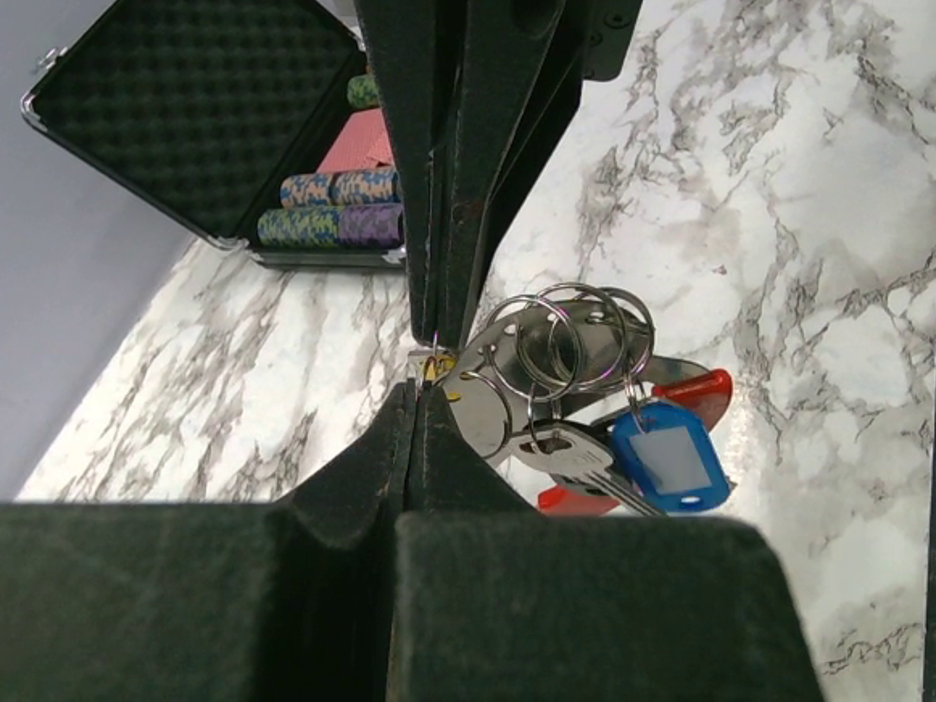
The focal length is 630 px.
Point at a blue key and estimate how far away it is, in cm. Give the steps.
Position in the image: (670, 459)
Edge pixels: (630, 477), (711, 442)
Size in pixels = √((711 - 630)² + (477 - 442)²) = 88 px
Physical size ≈ 2.2 cm
Depth = focal length · physical size / size in pixels = 630 · 2.2 / 88 = 15.8 cm
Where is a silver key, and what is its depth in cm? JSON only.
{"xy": [566, 453], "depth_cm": 15.6}
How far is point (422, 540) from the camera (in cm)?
3.3
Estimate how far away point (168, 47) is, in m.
0.600
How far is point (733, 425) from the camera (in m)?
0.329
